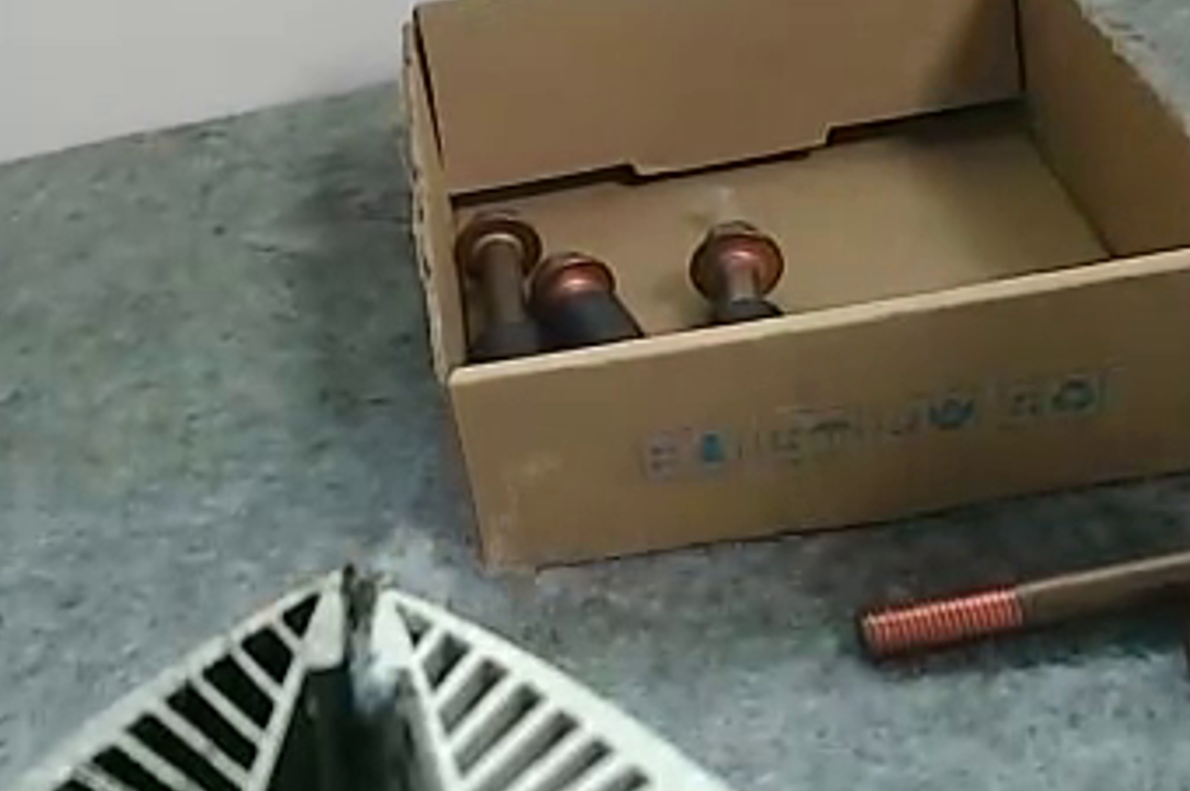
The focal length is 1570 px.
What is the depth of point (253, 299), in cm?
40.1
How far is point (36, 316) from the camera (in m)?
0.409
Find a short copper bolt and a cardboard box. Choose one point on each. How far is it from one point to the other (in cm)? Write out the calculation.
Short copper bolt: at (736, 271), depth: about 35.2 cm
Cardboard box: at (1037, 302), depth: about 27.8 cm
Offset across the image: about 4.1 cm
Depth offset = 35.2 - 27.8 = 7.4 cm
Total distance = sqrt(offset across the image^2 + depth offset^2) = sqrt(4.1^2 + 7.4^2) = 8.5 cm
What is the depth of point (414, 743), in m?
0.113
